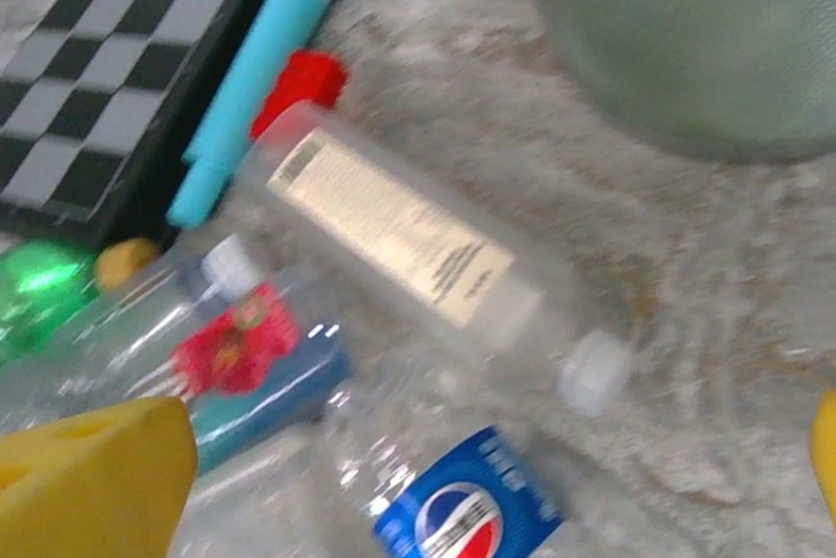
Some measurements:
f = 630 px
> Assuming the cream label stays put, should the checkerboard at (126,74) be carried down or up in the picture to reach it?
Down.
> Assuming the cream label stays put, should the pale-green bin at (753,10) be carried down or up in the picture to reach it?
Down.
> Moving the checkerboard at (126,74) toward the cyan tube: is that a move to the left or to the right in this view?
Right.
> Direction in the image for moving the cyan tube to the cream label? Answer up or down.
Down.
